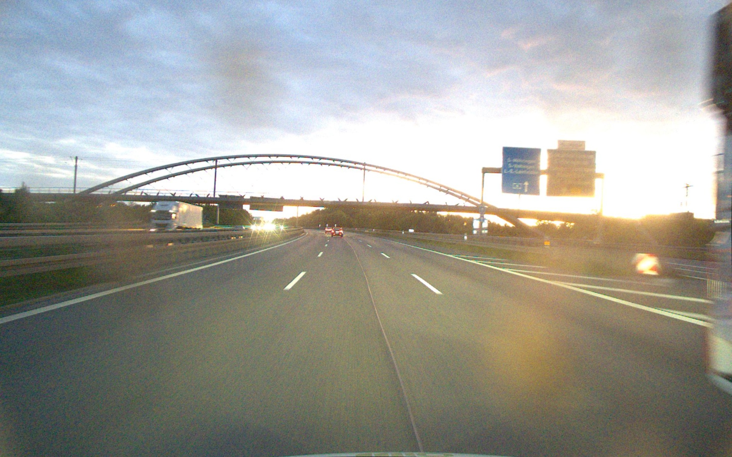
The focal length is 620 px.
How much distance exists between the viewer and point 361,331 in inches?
359

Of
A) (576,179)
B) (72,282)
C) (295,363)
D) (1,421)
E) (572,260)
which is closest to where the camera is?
(1,421)

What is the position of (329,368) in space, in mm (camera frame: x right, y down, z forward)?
(-461, 1503, 6773)

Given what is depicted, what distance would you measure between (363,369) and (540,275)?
50.1ft

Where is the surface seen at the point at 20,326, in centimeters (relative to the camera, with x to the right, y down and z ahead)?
(-530, 147, 928)

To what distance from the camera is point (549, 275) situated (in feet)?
68.2

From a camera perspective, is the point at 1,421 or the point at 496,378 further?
the point at 496,378

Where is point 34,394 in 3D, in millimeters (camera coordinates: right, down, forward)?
(-3079, 1477, 5622)

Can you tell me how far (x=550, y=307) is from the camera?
40.6 ft

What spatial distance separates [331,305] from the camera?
40.3 feet

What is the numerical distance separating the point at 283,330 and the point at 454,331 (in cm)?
257

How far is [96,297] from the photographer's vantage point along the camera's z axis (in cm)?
1315

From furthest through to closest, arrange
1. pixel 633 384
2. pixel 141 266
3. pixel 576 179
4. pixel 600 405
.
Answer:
pixel 576 179
pixel 141 266
pixel 633 384
pixel 600 405

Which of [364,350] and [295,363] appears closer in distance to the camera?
[295,363]

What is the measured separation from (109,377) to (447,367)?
3.56 metres

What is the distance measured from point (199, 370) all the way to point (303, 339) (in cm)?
213

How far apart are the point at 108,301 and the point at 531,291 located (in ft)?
31.9

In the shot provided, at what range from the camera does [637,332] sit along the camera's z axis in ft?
30.3

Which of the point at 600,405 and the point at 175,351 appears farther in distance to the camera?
the point at 175,351

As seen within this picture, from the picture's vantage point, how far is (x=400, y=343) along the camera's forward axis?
828cm

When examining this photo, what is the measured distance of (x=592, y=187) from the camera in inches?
2436

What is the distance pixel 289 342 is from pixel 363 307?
12.4 feet

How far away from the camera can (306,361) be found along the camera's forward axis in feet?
23.2
